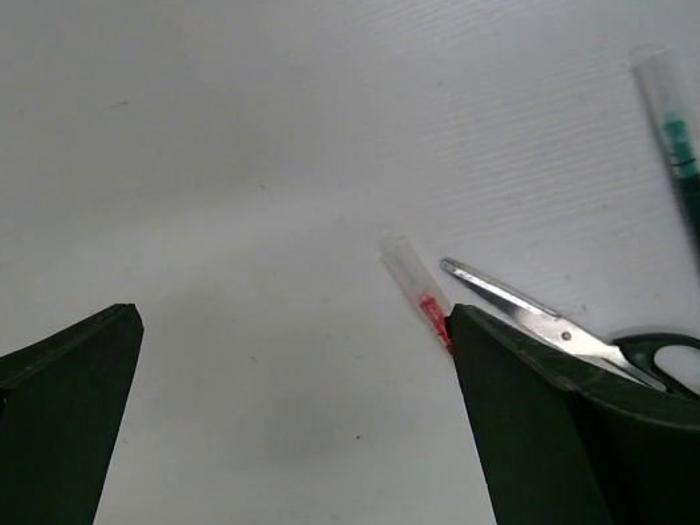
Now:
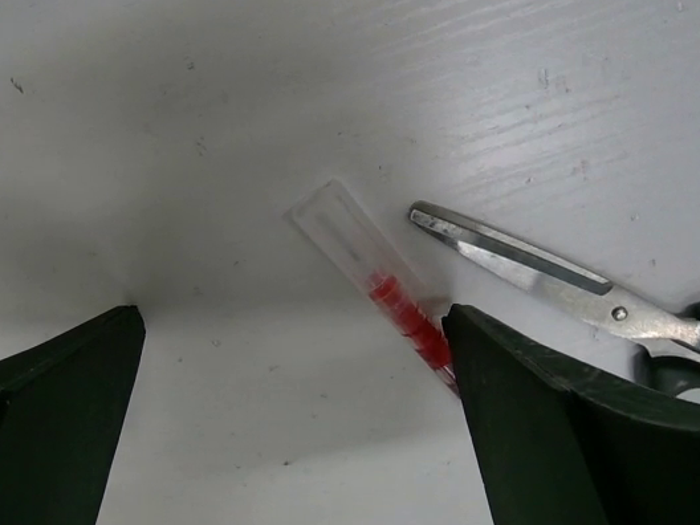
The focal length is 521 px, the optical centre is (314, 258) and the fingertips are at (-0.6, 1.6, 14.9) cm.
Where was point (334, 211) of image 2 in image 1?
[403, 253]
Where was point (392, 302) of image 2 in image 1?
[432, 312]
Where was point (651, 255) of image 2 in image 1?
[582, 302]
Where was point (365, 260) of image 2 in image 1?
[418, 284]
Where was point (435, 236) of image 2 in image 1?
[455, 277]
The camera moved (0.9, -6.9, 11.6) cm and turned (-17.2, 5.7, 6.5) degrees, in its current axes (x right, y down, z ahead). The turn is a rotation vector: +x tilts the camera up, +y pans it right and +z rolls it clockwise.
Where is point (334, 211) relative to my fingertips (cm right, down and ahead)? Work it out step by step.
In image 1: (403, 253)
Lens distortion: small
Without the rotation = (403, 253) rotated by (17.2, -5.7, -6.5) degrees = (343, 85)
Disparity in y = 85 − 211 = -126 px
Pixels from centre = 85 − 258 = -173 px
Depth = (focal length × move down − pixels from centre × move ahead) ÷ disparity = (521 × (-6.9) − (-173) × 11.6) ÷ (-126) = (-3594.9 − (-2006.8)) ÷ (-126) = -1588.1 ÷ (-126) = 12.6 cm
Right of the camera = (x − centre x) × depth ÷ focal length = (334 − 314) × 12.6 ÷ 521 = 0.5 cm
Down from the camera = (y − centre y) × depth ÷ focal length = (211 − 258) × 12.6 ÷ 521 = -1.1 cm
From the fingertips = (right, down, depth) − fingertips = (0.5, -1.1, 12.6) − (-0.6, 1.6, 14.9) = (1.1, -2.7, -2.3) cm
Between the fingers? no
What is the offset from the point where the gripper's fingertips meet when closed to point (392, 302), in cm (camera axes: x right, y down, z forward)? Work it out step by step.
In image 1: (432, 312)
Lens distortion: small
Without the rotation = (432, 312) rotated by (17.2, -5.7, -6.5) degrees = (376, 144)
Disparity in y = 144 − 302 = -158 px
Pixels from centre = 144 − 258 = -114 px
Depth = (focal length × move down − pixels from centre × move ahead) ÷ disparity = (521 × (-6.9) − (-114) × 11.6) ÷ (-158) = (-3594.9 − (-1322.4)) ÷ (-158) = -2272.5 ÷ (-158) = 14.4 cm
Right of the camera = (x − centre x) × depth ÷ focal length = (392 − 314) × 14.4 ÷ 521 = 2.2 cm
Down from the camera = (y − centre y) × depth ÷ focal length = (302 − 258) × 14.4 ÷ 521 = 1.2 cm
From the fingertips = (right, down, depth) − fingertips = (2.2, 1.2, 14.4) − (-0.6, 1.6, 14.9) = (2.8, -0.4, -0.5) cm
Between the fingers? maybe
